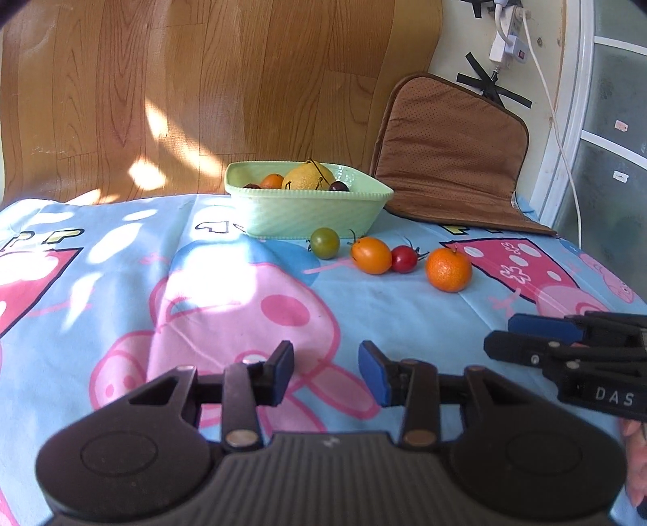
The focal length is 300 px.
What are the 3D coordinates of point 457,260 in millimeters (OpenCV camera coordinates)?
(108, -15, 240)

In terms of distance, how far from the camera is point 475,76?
438 millimetres

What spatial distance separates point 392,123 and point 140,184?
0.42 meters

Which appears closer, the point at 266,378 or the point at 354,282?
the point at 266,378

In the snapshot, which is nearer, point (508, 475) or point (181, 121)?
point (508, 475)

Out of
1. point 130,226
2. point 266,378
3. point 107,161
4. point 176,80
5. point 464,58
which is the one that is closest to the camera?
point 266,378

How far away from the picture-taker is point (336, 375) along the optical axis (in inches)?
6.44

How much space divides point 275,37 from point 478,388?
462mm

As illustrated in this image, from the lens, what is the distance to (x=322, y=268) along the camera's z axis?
0.846ft

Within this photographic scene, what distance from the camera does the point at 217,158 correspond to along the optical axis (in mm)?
422

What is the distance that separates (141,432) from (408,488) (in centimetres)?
6.0

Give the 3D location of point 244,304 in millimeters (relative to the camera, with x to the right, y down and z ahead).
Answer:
(-61, 18, 204)

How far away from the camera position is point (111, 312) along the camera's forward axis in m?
0.17

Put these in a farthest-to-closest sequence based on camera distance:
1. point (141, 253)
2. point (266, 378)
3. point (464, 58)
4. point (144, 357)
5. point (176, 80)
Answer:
point (464, 58) → point (176, 80) → point (141, 253) → point (144, 357) → point (266, 378)

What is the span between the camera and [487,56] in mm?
412

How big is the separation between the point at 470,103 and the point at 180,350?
0.58 metres

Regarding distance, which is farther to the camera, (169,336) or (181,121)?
(181,121)

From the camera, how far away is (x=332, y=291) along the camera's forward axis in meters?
0.23

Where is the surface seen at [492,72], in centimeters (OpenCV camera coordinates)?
(32.5, -41.2, 43.4)

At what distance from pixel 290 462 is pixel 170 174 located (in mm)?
475

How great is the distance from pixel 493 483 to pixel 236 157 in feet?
1.59

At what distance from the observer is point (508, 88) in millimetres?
464

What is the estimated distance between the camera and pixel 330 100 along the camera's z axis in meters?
0.41
